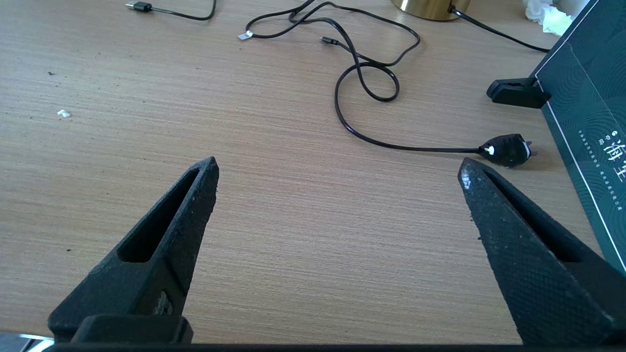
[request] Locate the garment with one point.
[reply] Not in view.
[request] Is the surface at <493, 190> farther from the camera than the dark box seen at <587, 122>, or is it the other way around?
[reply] The dark box seen at <587, 122>.
